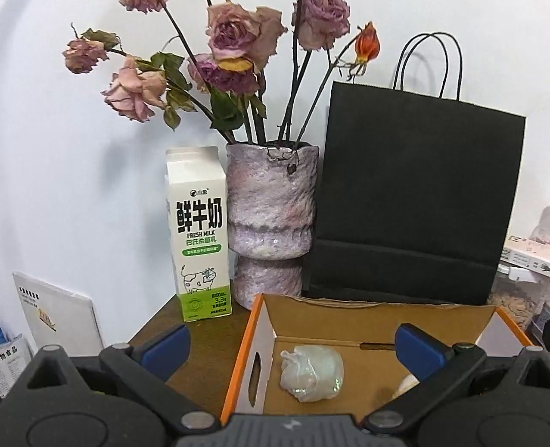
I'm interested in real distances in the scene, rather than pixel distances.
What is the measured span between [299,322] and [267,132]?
0.276 metres

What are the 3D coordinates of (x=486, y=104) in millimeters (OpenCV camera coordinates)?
(318, -191, 391)

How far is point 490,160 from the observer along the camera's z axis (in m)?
0.316

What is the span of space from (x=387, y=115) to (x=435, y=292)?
0.234 m

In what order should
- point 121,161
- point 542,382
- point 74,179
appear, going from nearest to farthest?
point 542,382
point 121,161
point 74,179

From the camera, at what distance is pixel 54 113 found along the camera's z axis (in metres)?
0.593

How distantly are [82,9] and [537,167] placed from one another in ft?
3.115

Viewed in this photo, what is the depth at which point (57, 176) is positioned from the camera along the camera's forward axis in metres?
0.637

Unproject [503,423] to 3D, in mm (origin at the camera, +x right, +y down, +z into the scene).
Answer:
(47, 40, 44)

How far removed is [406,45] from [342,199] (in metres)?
0.254

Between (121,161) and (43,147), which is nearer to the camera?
(121,161)

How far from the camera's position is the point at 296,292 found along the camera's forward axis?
455 millimetres

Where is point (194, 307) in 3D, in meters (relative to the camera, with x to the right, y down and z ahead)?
(-0.112, 0.113, 0.421)

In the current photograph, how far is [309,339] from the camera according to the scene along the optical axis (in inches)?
15.37

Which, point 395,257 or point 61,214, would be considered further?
point 61,214

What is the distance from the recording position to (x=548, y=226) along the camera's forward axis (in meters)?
0.391

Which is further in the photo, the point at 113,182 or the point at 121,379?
the point at 113,182

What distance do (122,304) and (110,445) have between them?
74.0cm

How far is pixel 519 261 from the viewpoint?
0.343m

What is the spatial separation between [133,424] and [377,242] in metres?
0.373

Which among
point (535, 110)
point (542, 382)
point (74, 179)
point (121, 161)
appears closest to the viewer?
point (542, 382)

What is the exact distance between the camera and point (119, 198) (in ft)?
1.982

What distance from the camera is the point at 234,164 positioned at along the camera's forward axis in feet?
1.308
